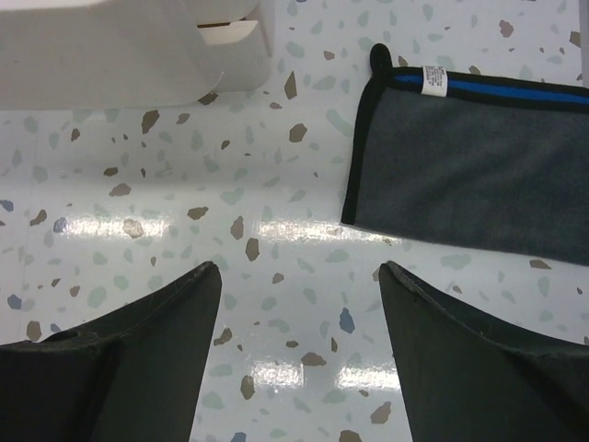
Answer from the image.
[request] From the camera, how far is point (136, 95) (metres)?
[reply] 0.170 m
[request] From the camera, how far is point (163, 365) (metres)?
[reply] 0.091 m
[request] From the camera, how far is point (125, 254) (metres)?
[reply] 0.329 m
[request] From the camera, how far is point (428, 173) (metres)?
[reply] 0.312 m
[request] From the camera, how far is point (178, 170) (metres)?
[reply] 0.333 m
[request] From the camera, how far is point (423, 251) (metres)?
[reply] 0.315 m
